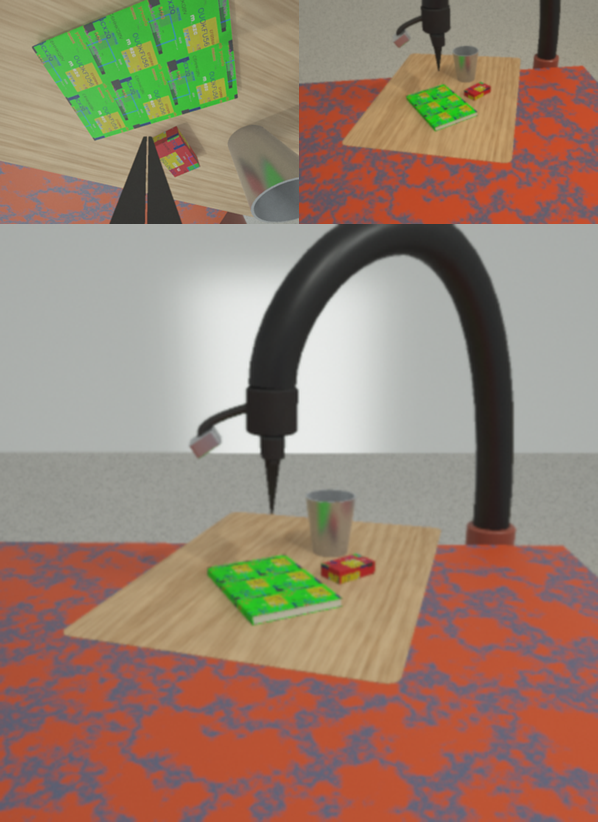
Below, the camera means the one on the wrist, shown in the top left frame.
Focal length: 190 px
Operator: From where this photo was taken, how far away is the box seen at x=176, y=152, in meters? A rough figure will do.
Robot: Somewhere near 0.27 meters.
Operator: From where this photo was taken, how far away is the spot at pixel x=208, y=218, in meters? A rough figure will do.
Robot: Somewhere near 0.41 meters.
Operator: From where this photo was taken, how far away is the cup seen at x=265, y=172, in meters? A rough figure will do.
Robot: Somewhere near 0.20 meters.
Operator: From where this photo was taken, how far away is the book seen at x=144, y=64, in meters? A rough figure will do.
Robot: Somewhere near 0.21 meters.
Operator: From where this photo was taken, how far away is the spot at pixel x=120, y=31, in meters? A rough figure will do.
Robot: Somewhere near 0.19 meters.
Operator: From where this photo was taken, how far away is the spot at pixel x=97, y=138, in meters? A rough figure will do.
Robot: Somewhere near 0.26 meters.
